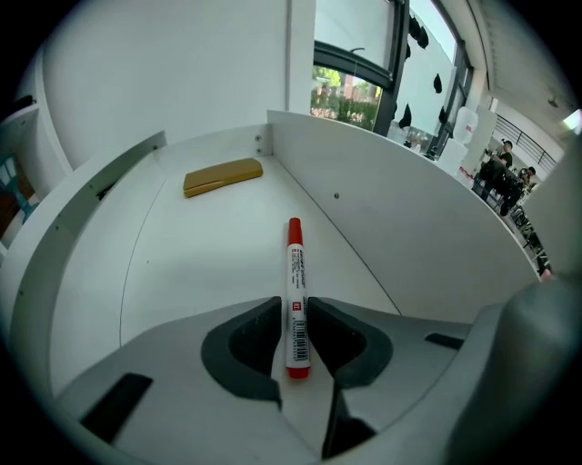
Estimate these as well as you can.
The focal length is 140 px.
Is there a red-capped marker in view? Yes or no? Yes
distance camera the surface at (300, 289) 0.112 m
